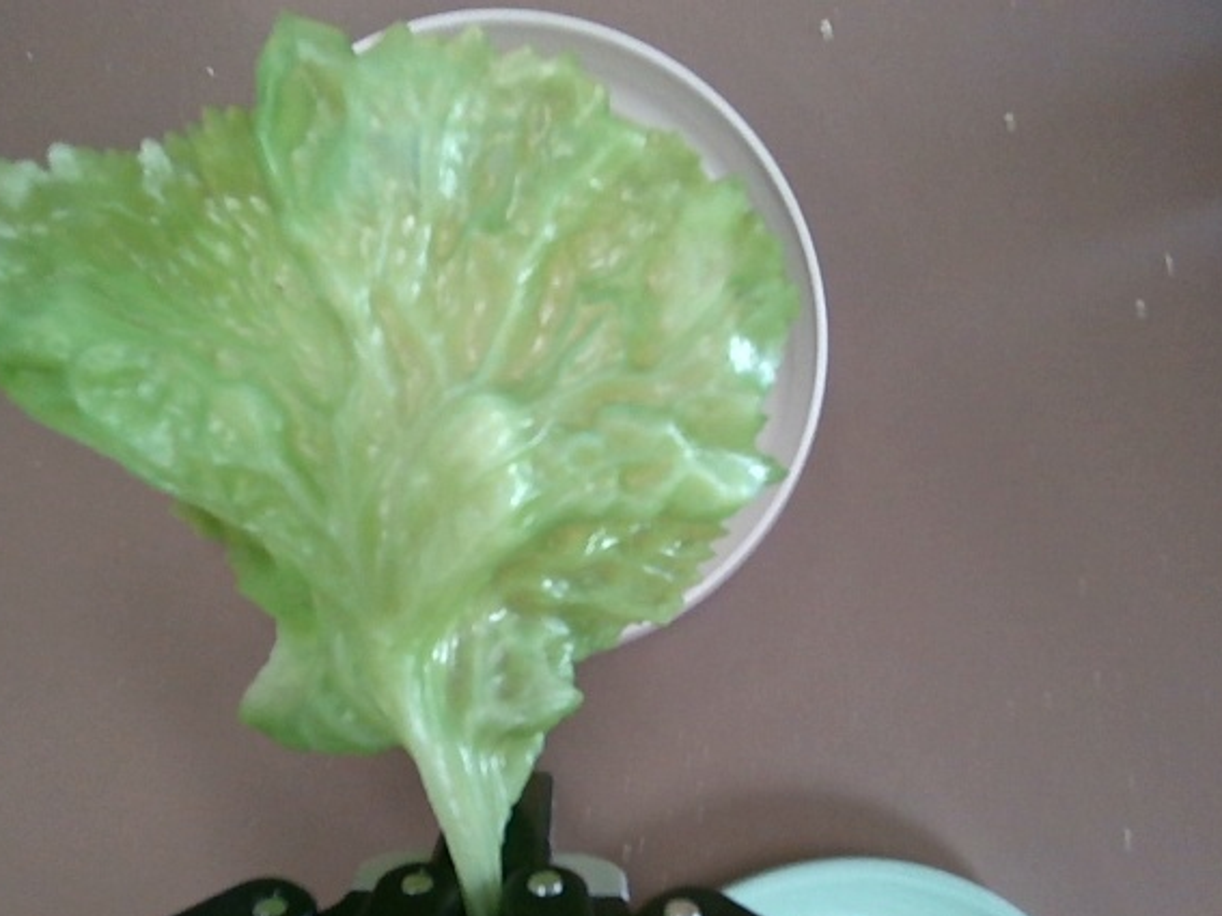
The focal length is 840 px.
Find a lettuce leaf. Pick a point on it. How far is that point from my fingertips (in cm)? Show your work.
Where the fingertips would meet: pixel (508, 824), depth ~ 16.4 cm
Lettuce leaf: pixel (432, 324), depth ~ 10.8 cm
Ahead = object depth - fingertip depth = 10.8 - 16.4 = -5.6 cm
Right of the fingertips ~ -0.6 cm
Down from the fingertips ~ -8.5 cm
Straight-line distance = sqrt(ahead**2 + right**2 + down**2) = sqrt((-5.6)**2 + (-0.6)**2 + (-8.5)**2) = 10.2 cm
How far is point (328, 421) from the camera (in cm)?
10.9
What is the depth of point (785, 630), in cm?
29.7
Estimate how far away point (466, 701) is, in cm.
12.1
